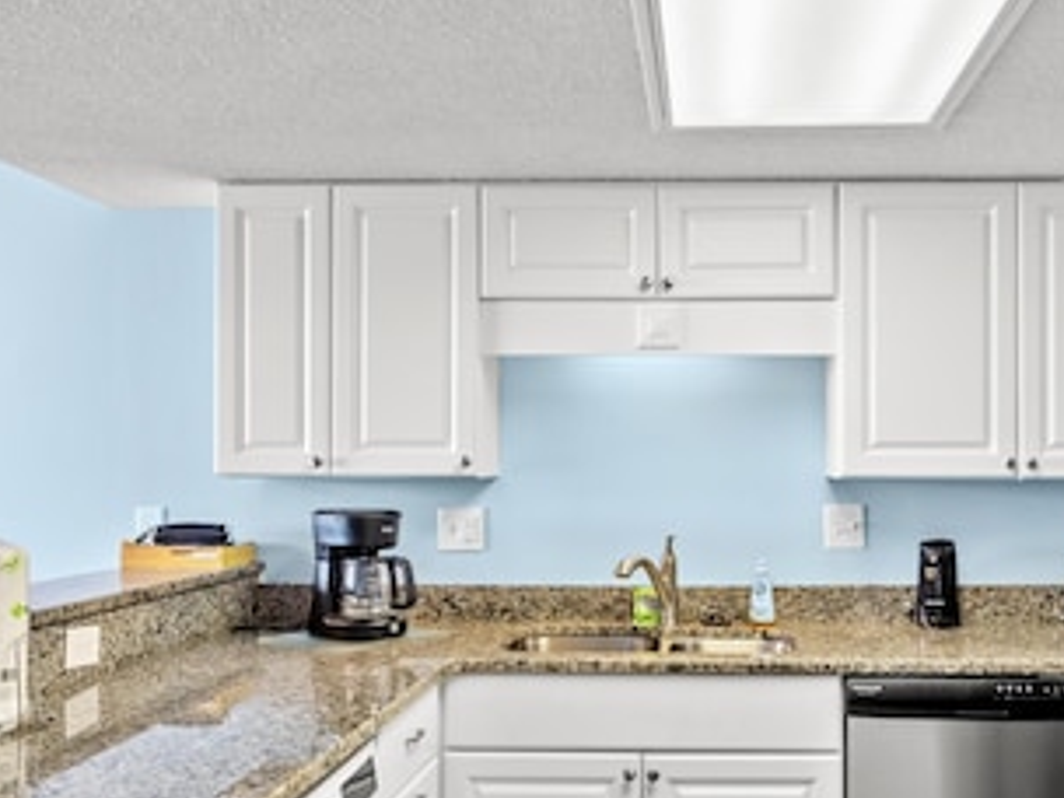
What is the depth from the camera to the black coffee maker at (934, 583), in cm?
343.6
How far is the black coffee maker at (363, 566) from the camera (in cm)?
326.2
